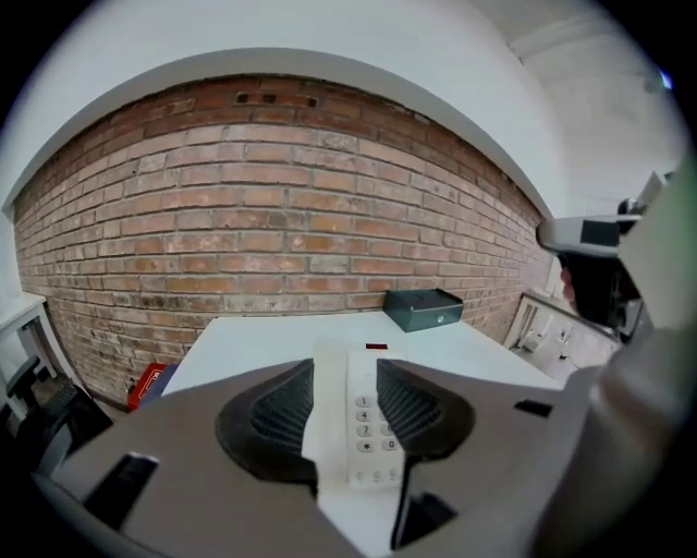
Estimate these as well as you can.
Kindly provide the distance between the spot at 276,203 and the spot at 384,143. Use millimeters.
Just about 370 mm.

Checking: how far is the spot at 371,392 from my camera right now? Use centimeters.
It's 19.7 cm away.

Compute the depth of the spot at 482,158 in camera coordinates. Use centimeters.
It's about 52.9 cm away.

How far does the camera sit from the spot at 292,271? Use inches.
Close to 17.6 in.

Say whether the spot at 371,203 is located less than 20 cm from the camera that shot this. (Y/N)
N

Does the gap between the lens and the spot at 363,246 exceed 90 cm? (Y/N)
N

